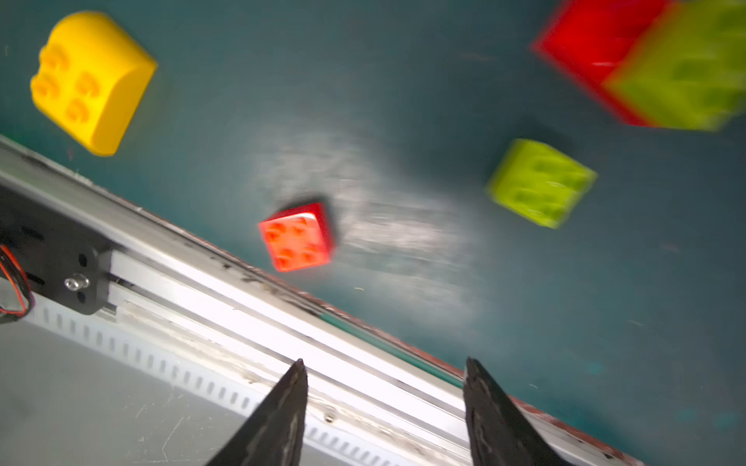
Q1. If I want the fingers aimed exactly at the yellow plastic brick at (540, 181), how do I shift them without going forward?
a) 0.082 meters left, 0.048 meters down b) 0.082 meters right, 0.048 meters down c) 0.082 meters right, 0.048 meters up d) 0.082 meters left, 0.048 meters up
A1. c

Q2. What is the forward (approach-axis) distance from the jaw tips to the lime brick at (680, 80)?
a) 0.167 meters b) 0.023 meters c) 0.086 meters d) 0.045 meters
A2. d

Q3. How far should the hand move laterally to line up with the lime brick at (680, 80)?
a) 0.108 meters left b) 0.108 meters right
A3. b

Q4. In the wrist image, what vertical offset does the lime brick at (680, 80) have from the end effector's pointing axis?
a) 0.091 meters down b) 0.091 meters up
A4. b

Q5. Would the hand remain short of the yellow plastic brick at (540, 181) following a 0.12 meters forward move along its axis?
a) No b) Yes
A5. a

